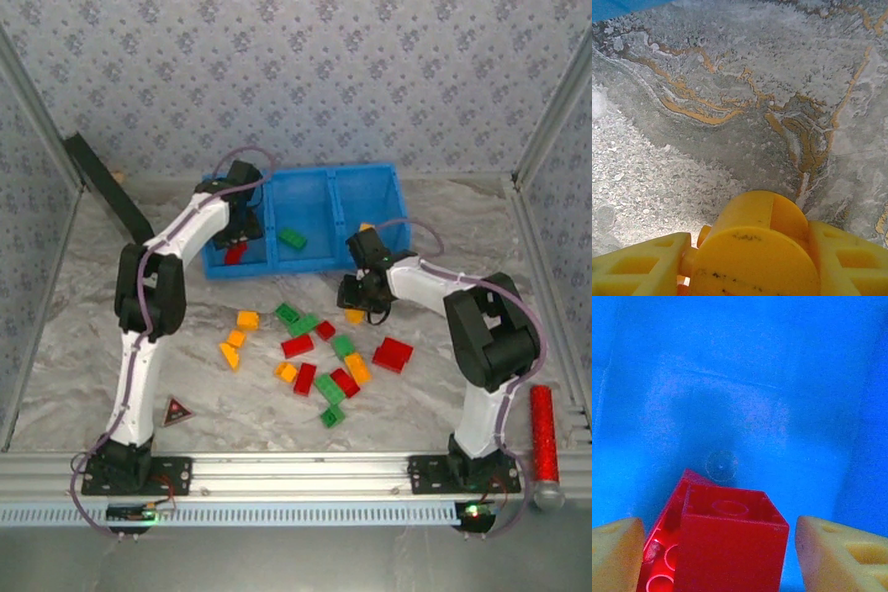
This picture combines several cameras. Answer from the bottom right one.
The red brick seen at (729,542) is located 2 cm from the end effector's fingertips.
